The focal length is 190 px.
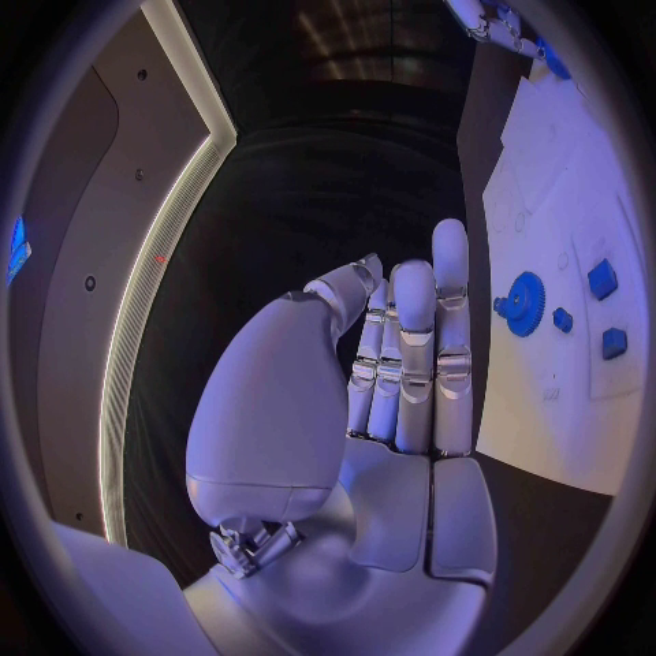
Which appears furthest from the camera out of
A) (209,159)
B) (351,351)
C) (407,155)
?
(209,159)

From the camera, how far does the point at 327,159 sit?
899mm

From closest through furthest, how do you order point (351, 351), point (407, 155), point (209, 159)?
point (351, 351)
point (407, 155)
point (209, 159)

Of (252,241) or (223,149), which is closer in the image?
(252,241)

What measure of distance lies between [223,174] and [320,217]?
100.7 centimetres

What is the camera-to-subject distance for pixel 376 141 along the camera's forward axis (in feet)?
2.847

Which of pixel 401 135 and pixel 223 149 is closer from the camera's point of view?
pixel 401 135

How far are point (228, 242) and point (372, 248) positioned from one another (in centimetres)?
76.0

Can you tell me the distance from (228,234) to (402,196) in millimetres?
930

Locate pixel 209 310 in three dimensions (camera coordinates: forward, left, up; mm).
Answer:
(806, 603, 69)

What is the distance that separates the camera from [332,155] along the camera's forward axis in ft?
2.955

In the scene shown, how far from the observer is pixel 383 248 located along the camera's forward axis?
0.709 meters

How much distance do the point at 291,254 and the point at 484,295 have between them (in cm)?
72.1

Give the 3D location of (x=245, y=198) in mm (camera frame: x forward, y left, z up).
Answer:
(953, 520, 632)

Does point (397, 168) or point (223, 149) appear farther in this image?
point (223, 149)

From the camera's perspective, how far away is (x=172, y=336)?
82.5cm

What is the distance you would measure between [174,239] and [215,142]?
2.464 feet

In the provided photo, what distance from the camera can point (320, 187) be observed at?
851 mm

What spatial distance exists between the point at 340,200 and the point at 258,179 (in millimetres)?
591

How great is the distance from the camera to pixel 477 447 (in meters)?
0.190

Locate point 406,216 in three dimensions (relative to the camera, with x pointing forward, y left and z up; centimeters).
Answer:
(72.1, -33.6, 39.6)

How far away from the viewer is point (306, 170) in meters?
0.907

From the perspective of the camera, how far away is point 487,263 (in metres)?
0.258
